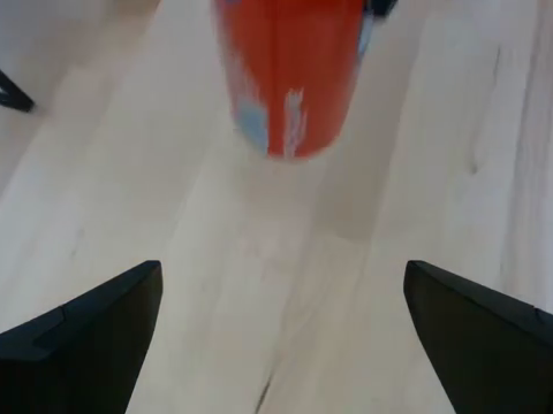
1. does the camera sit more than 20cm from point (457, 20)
yep
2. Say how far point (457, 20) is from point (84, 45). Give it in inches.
approximately 13.1in
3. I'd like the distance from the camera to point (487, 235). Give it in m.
approximately 0.291m
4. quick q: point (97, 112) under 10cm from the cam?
nope
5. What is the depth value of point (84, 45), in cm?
approximately 31.6cm
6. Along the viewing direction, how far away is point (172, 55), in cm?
approximately 31.8cm
